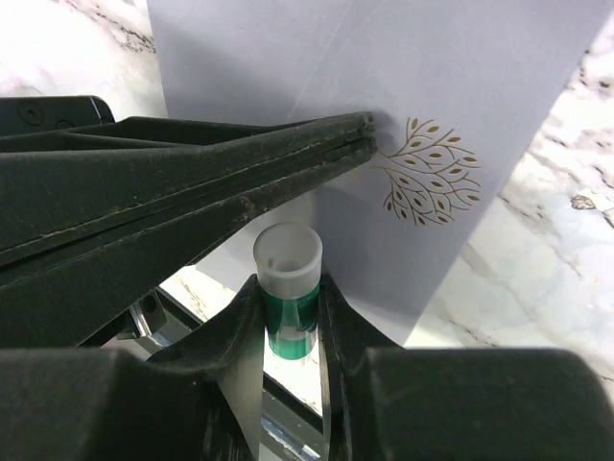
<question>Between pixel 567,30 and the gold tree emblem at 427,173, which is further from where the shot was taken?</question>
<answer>The gold tree emblem at 427,173</answer>
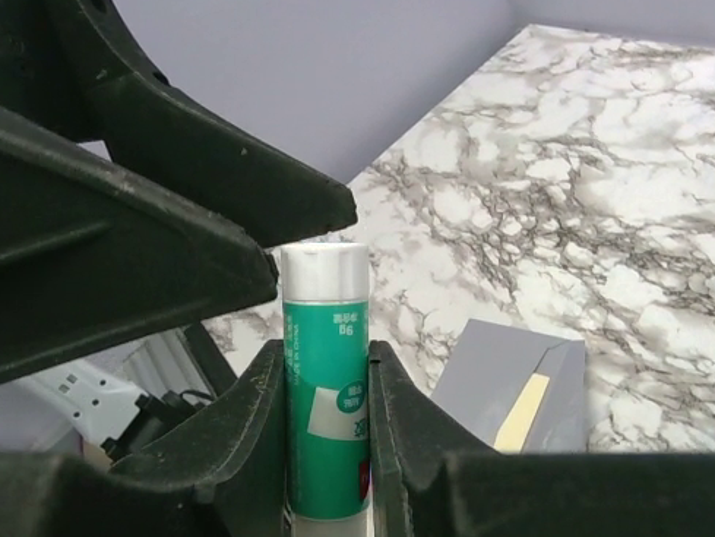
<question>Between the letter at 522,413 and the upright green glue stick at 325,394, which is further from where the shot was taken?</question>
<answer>The letter</answer>
